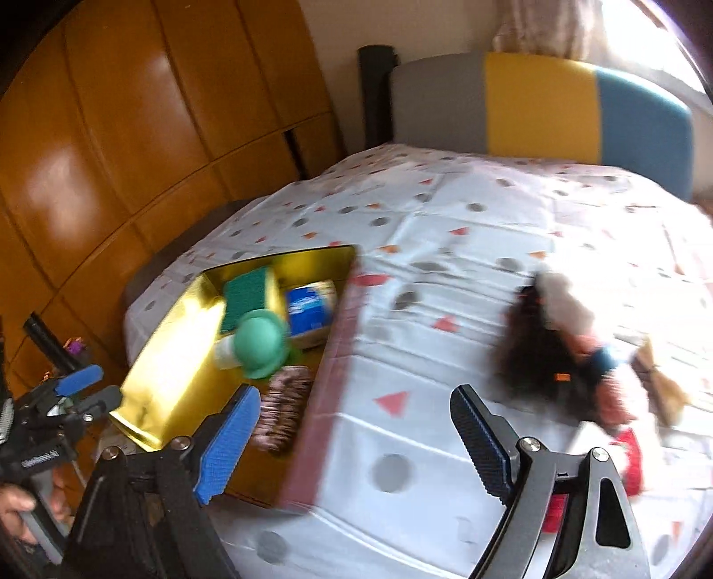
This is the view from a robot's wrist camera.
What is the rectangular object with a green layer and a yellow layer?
It is a kitchen sponge.

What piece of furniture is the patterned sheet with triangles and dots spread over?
A bed

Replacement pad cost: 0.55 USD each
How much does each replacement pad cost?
0.55 USD

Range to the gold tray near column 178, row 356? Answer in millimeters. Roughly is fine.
334

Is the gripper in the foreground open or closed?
Open

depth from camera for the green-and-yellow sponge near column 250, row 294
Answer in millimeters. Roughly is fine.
324

